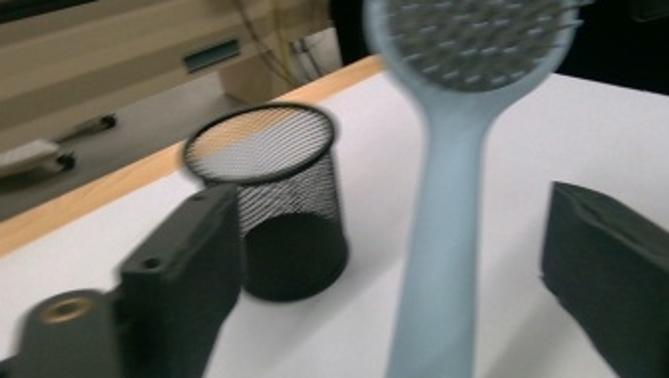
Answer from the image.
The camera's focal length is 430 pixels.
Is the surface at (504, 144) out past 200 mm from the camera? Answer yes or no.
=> Yes.
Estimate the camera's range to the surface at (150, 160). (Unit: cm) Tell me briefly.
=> In camera coordinates, the surface at (150, 160) has a depth of 48.3 cm.
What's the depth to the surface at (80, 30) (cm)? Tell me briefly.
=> In camera coordinates, the surface at (80, 30) has a depth of 120.1 cm.
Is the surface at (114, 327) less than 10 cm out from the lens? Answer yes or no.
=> Yes.
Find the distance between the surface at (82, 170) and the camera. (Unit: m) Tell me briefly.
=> In this image, the depth of the surface at (82, 170) is roughly 1.708 m.
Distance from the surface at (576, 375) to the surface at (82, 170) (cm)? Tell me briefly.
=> Taking depth into account, the surface at (82, 170) and the surface at (576, 375) are 186.7 cm apart.
